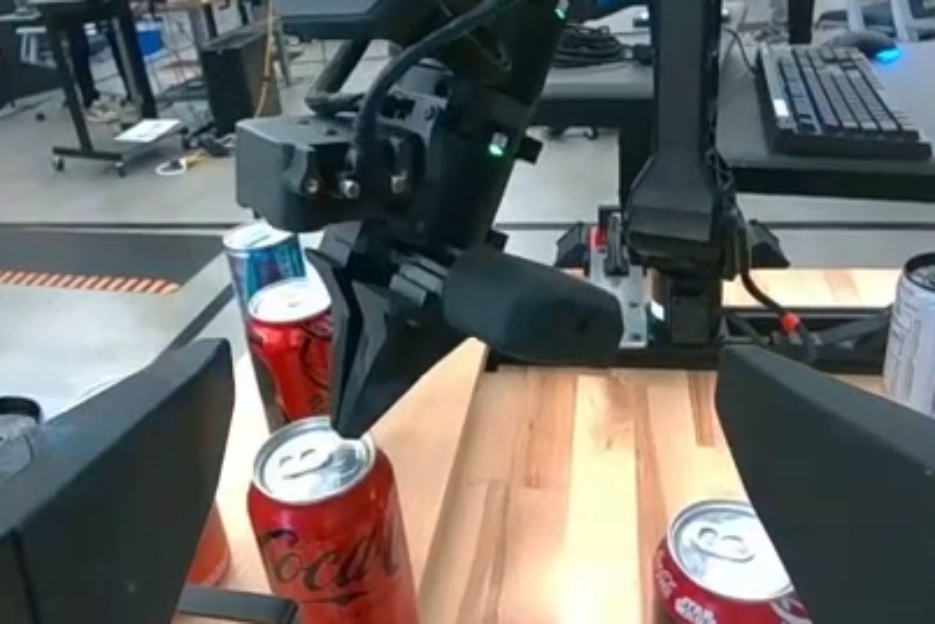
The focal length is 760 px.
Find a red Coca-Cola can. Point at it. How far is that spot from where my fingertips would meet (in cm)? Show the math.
Where the fingertips would meet: at (479, 374), depth ~ 11.0 cm
Red Coca-Cola can: at (329, 536), depth ~ 30.3 cm
Forward = object depth - fingertip depth = 30.3 - 11.0 = 19.3 cm
Right of the fingertips ~ -4.2 cm
Down from the fingertips ~ 10.0 cm
Distance = sqrt(forward**2 + right**2 + down**2) = sqrt(19.3**2 + (-4.2)**2 + 10.0**2) = 22.1 cm
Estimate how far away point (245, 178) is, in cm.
27.3
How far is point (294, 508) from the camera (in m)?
0.30
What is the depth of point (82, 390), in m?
2.28
